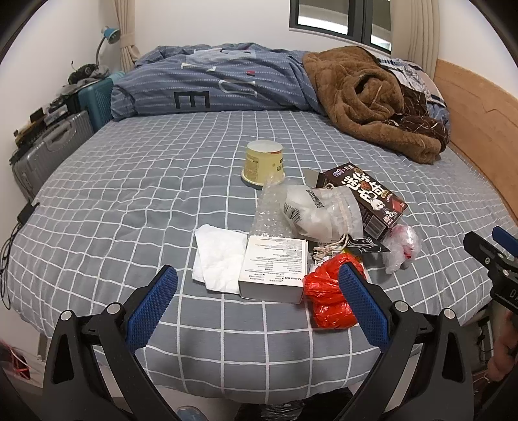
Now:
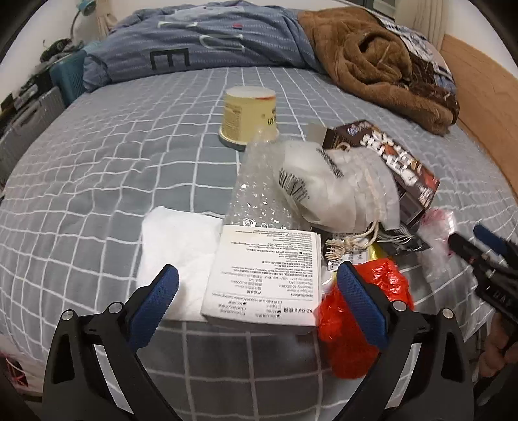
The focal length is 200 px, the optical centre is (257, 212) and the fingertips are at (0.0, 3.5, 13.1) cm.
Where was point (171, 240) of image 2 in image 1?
[214, 245]
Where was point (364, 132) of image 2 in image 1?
[346, 174]
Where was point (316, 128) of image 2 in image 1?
[311, 173]
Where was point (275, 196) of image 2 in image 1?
[281, 219]
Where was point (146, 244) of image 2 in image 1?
[199, 247]
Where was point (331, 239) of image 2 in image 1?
[317, 247]
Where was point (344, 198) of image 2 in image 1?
[322, 219]
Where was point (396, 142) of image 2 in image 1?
[372, 178]
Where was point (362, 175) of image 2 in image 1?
[337, 205]
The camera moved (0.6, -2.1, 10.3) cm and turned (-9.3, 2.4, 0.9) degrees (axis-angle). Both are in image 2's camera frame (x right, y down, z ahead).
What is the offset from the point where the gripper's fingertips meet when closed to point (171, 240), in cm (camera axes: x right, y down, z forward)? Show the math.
Same point in image 1: (214, 245)
Lens distortion: too large to triangulate
Depth by eye: about 15.5 cm
Right of the camera: about -7.2 cm
Down from the camera: about 2.3 cm
Offset = (right, down, depth) - fingertips = (-7.2, 2.3, 15.5) - (0.0, 3.5, 13.1) = (-7.2, -1.2, 2.4) cm
Between the fingers? no
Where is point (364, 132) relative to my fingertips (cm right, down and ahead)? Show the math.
Same point in image 1: (346, 174)
Lens distortion: too large to triangulate
Depth by eye: about 22.1 cm
Right of the camera: about 14.1 cm
Down from the camera: about -10.5 cm
Offset = (right, down, depth) - fingertips = (14.1, -10.5, 22.1) - (0.0, 3.5, 13.1) = (14.1, -14.0, 9.0) cm
Between the fingers? no
